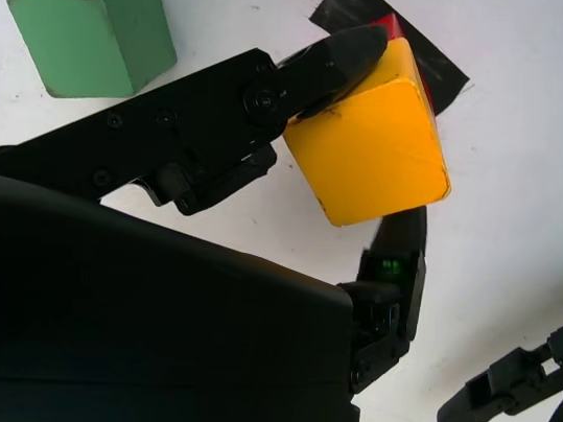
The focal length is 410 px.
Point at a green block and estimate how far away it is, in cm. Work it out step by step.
Position in the image: (95, 33)
Edge pixels: (30, 53), (166, 24)
Span in pixels = sqrt((166 - 30)**2 + (53 - 24)**2) = 139 px
True span ~ 6.5 cm
Distance from the camera = focal length * true span / span in pixels = 410 * 6.5 / 139 = 19.2 cm
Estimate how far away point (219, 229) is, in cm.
31.6
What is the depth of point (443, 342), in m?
0.362
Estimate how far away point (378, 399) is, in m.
0.433
